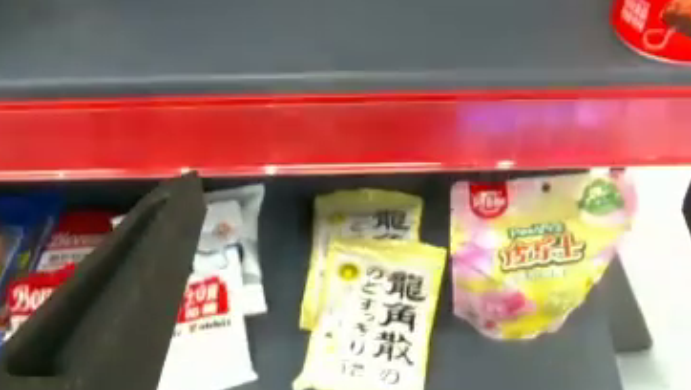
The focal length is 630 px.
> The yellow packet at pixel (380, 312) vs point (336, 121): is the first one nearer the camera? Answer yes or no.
no
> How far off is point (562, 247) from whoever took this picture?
Point (562, 247) sits 57.5 centimetres from the camera.
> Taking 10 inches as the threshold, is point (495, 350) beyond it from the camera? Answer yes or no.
yes
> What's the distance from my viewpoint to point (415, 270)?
From where the picture was taken, point (415, 270) is about 70.9 centimetres away.
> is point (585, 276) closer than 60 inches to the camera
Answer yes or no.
yes
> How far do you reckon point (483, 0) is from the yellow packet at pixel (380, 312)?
A string stretched from point (483, 0) to the yellow packet at pixel (380, 312) would measure 40.3 centimetres.
